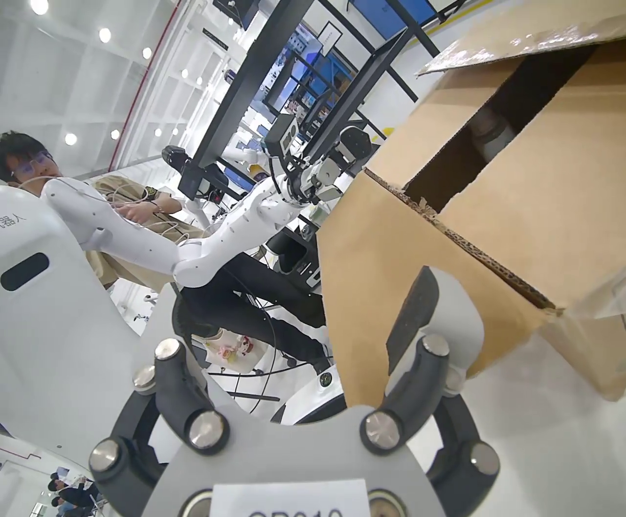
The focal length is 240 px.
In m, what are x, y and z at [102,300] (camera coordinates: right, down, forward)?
(-0.309, 0.057, 0.361)

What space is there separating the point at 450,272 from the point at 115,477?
17.1 cm

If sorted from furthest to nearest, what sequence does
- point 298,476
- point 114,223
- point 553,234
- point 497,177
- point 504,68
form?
point 114,223 > point 504,68 > point 497,177 > point 553,234 > point 298,476

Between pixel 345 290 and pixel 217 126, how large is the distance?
2.622 feet

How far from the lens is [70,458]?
31.5 cm

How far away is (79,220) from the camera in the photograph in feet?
1.525

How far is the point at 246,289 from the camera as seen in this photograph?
3.347 ft

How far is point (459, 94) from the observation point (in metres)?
0.225

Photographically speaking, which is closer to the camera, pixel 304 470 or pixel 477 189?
pixel 304 470

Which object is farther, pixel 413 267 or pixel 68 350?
pixel 68 350

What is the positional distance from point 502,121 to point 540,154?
0.536 feet

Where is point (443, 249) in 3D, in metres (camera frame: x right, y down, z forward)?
(0.093, -0.009, 0.153)

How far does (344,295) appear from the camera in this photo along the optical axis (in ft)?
0.756

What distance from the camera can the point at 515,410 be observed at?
7.73 inches

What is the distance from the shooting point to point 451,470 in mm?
64

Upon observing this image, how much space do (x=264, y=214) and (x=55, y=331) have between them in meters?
0.404

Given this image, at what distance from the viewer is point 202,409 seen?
65 millimetres

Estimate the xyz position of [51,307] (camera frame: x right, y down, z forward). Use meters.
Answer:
(-0.333, 0.057, 0.301)

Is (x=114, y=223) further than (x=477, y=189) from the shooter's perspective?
Yes

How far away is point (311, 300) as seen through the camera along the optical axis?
1.164 metres

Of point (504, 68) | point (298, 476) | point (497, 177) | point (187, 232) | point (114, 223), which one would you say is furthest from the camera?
point (187, 232)

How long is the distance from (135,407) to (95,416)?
386mm

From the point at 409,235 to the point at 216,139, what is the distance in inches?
34.94
